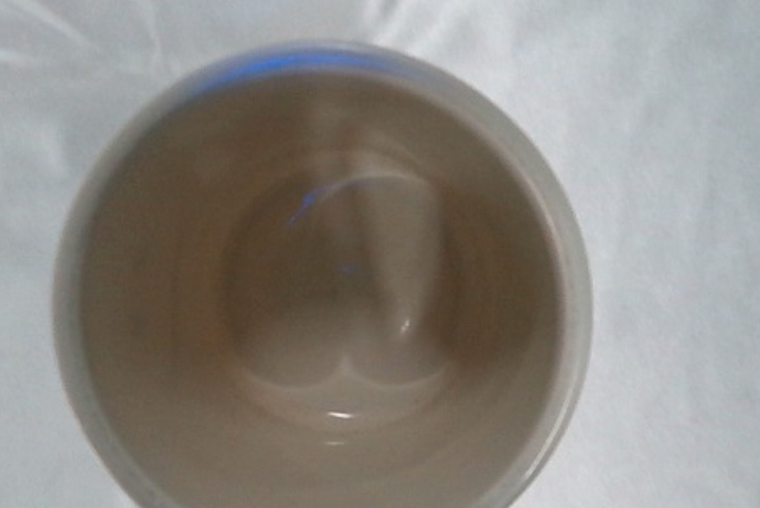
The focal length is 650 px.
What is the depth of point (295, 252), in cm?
20.1
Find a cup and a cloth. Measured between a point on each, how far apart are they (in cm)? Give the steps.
Cup: pixel (324, 291), depth ≈ 20.2 cm
Cloth: pixel (722, 88), depth ≈ 27.5 cm
Difference across the image ≈ 18.4 cm
Depth difference = 27.5 − 20.2 = 7.3 cm
Distance = √(difference across the image² + depth difference²) = √(18.4² + 7.3²) = 19.8 cm
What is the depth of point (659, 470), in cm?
28.9
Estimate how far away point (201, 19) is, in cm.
26.8
